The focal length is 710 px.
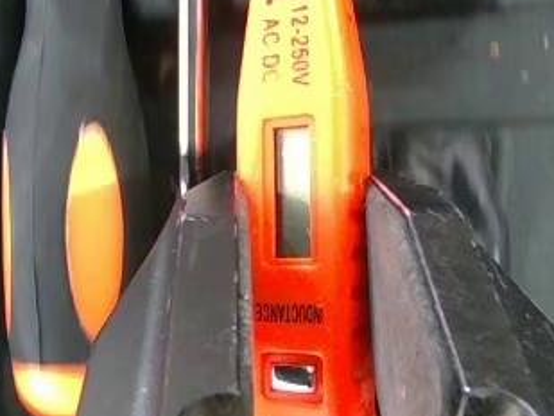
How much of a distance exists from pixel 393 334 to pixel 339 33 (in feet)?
0.129

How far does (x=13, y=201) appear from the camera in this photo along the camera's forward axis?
10.4 centimetres

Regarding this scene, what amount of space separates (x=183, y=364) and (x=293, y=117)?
41 mm

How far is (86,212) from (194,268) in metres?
0.036

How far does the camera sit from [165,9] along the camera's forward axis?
0.360 feet

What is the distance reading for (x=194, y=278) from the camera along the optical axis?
2.84 inches

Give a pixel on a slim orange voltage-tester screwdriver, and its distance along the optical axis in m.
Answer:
(289, 85), 0.093 m

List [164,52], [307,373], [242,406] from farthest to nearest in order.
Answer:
[164,52] > [307,373] > [242,406]

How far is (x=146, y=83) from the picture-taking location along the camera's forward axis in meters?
0.115

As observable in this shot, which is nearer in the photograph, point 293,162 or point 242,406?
point 242,406

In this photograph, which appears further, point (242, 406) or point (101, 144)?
point (101, 144)

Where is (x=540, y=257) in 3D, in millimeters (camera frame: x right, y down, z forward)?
(40, 7, 109)

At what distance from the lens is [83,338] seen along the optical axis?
0.340 feet

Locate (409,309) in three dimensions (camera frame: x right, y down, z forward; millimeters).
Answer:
(13, 10, 73)

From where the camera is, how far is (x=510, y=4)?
108mm

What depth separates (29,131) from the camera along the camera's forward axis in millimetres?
102

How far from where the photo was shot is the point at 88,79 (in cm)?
10.4
